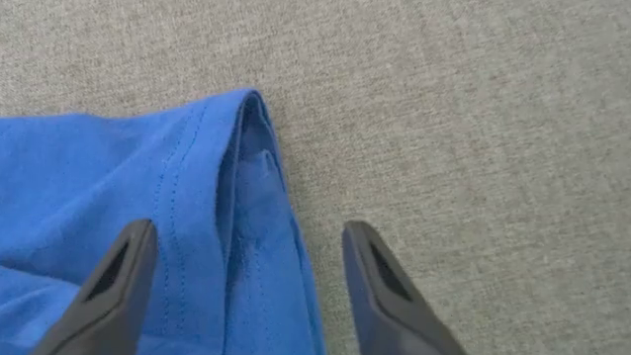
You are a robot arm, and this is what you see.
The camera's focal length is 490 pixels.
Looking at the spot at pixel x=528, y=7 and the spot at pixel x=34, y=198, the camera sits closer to the spot at pixel x=34, y=198.
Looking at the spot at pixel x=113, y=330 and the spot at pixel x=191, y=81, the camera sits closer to the spot at pixel x=113, y=330.
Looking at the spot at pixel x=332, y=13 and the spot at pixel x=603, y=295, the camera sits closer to the spot at pixel x=603, y=295.
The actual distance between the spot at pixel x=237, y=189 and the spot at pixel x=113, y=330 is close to 7.7 cm.
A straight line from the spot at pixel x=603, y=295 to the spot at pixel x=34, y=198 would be 18.1 cm long.
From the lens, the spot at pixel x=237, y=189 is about 15.1 cm away.
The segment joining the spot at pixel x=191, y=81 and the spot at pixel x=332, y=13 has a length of 5.8 cm.
